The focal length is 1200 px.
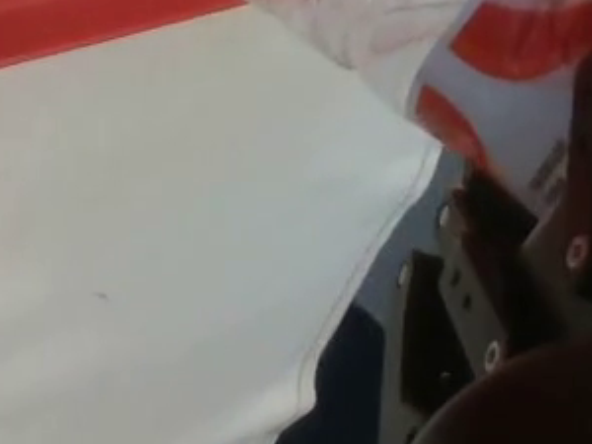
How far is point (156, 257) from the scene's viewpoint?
56.2 centimetres

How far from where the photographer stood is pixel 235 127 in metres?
0.531

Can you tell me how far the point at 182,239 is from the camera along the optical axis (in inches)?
22.44

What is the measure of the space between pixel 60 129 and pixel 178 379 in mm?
282

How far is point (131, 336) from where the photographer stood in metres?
0.602

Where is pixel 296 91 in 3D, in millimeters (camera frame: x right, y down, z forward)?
(0, -60, 550)

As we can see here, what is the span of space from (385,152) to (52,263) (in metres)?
0.248

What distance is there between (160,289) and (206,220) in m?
0.043

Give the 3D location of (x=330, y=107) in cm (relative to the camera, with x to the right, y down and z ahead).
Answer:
(1.7, -5.6, 58.8)

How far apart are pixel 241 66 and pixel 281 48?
23mm

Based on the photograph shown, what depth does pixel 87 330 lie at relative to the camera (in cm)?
56.2

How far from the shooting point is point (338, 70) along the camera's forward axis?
0.568 m

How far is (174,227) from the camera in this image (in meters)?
0.555

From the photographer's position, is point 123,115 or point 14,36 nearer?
point 14,36

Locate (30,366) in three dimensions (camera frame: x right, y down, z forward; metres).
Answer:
(-0.115, 0.063, 0.545)

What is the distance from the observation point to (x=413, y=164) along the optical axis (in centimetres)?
73.5

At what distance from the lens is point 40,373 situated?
21.89 inches

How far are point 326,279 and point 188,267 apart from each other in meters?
0.184

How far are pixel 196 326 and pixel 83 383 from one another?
0.078 meters
